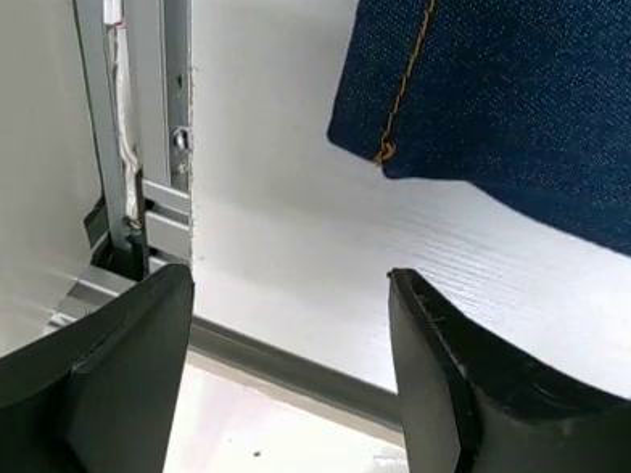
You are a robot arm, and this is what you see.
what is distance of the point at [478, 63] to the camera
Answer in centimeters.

12.7

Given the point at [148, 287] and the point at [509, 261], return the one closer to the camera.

point at [148, 287]

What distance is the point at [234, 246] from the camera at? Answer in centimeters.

20.6

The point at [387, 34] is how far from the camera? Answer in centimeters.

12.9

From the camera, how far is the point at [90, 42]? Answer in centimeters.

22.5

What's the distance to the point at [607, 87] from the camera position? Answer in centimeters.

12.2

